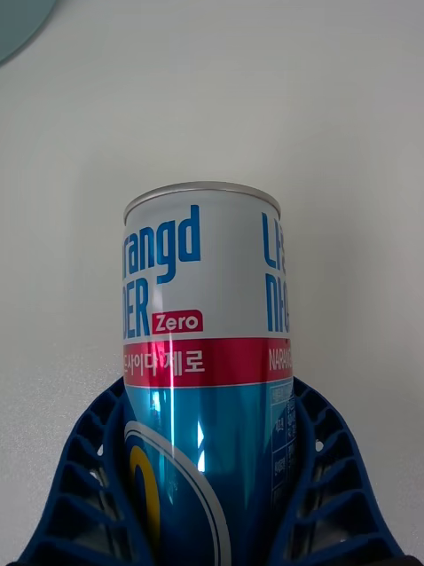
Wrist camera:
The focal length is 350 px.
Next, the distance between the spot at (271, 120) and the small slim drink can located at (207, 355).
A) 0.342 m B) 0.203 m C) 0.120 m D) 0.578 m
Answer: C)
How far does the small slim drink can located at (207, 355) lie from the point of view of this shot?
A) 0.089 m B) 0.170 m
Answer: A)
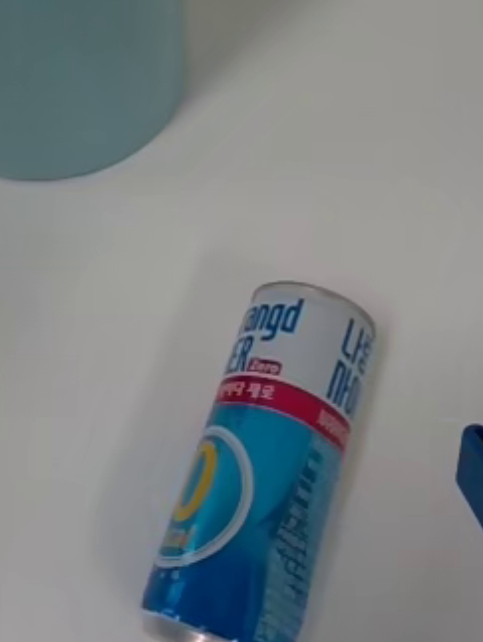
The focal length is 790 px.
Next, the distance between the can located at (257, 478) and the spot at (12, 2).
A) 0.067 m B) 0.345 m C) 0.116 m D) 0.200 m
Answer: D)
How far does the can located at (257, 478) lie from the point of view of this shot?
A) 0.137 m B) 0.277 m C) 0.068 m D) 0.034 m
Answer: B)
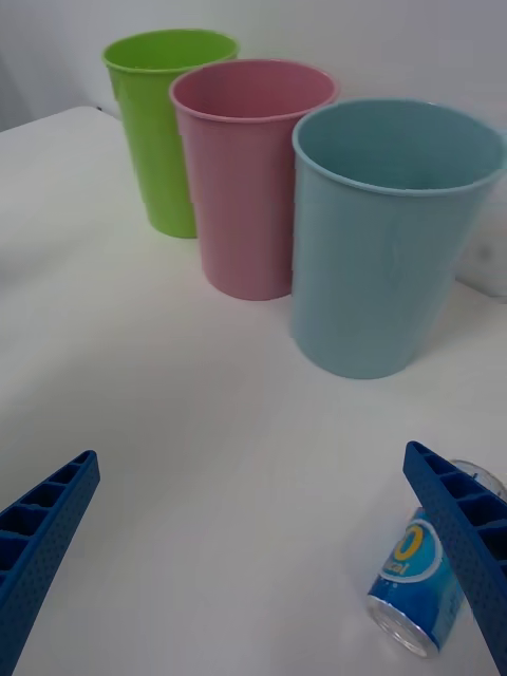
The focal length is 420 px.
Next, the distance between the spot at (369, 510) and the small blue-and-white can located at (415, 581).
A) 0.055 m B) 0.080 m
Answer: B)
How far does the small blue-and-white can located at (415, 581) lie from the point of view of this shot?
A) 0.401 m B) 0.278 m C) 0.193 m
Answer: B)
